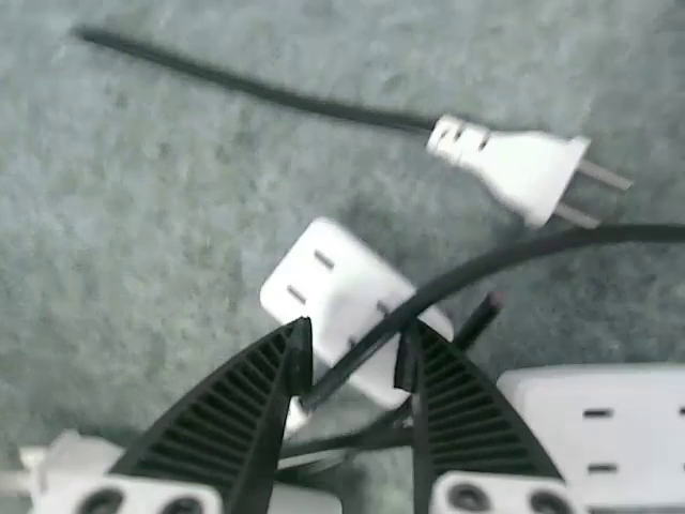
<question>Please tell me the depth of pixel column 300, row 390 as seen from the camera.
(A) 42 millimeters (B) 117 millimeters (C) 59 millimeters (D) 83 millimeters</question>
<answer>B</answer>
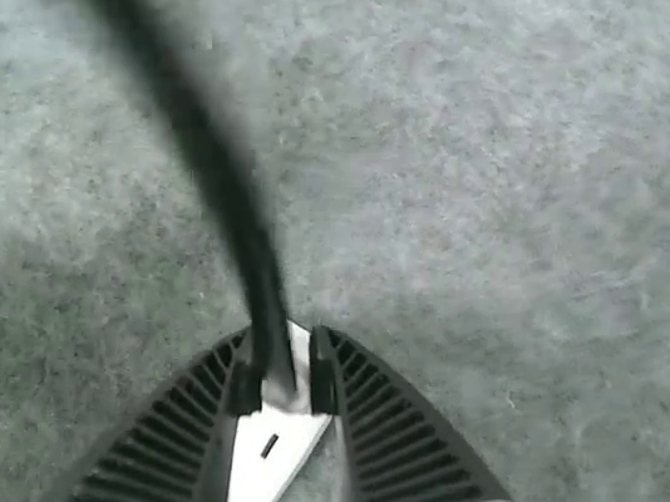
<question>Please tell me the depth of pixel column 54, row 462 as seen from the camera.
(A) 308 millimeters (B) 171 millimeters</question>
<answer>B</answer>
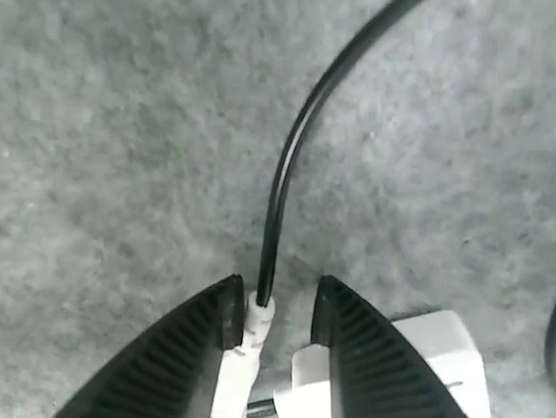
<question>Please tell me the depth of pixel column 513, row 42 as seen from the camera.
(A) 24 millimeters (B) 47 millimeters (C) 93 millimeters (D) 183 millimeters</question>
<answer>C</answer>
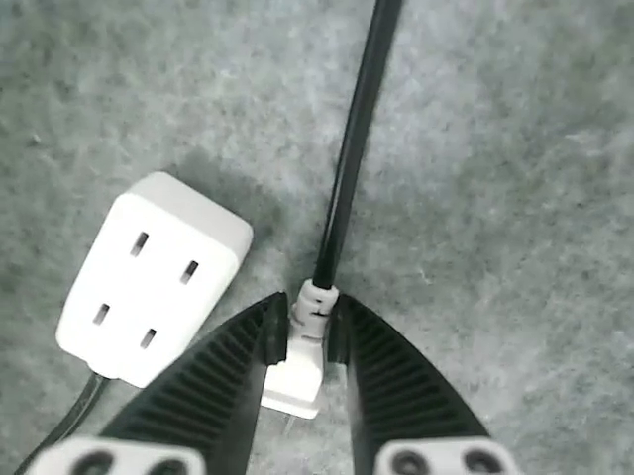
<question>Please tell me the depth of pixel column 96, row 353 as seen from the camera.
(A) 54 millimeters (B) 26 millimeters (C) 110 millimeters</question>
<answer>C</answer>
